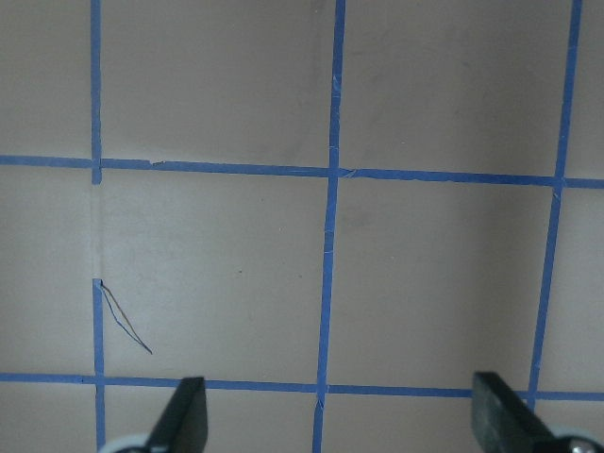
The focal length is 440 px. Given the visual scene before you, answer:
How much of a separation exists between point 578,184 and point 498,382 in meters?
0.41

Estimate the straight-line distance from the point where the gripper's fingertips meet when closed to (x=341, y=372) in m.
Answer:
0.35

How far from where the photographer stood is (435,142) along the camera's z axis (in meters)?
0.46

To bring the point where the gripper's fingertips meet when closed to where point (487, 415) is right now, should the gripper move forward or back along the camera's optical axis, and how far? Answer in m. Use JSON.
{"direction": "back", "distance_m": 0.027}

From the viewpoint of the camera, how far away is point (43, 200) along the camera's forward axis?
0.46 metres

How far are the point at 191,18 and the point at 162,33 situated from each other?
0.105 ft

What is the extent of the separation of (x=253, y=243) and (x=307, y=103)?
0.16 meters

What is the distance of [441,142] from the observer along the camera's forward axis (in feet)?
1.49

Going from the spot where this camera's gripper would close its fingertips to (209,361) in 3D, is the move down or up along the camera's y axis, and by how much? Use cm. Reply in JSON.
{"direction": "down", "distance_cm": 9.2}

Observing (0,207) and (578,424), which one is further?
(578,424)

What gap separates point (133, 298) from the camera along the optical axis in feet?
1.56

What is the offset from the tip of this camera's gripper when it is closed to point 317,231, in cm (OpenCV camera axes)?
(0.3, -5.2, 30.7)

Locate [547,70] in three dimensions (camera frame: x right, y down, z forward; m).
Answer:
(0.249, -0.160, 0.447)

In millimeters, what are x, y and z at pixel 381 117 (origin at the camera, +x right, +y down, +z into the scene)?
(80, -112, 451)

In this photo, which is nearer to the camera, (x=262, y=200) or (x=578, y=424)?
(x=262, y=200)

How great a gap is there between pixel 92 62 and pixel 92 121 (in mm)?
58

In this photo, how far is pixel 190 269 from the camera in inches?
18.55

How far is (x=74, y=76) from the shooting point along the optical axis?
44.3 centimetres

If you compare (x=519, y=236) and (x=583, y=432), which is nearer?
(x=519, y=236)

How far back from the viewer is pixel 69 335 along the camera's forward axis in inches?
18.90

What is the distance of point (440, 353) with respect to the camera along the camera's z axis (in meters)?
0.49

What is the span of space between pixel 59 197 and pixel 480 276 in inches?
17.94

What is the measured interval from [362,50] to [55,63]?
31.1cm

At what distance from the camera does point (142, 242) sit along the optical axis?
46.7 centimetres

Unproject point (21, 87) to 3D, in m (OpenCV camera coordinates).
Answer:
(-0.288, -0.142, 0.444)
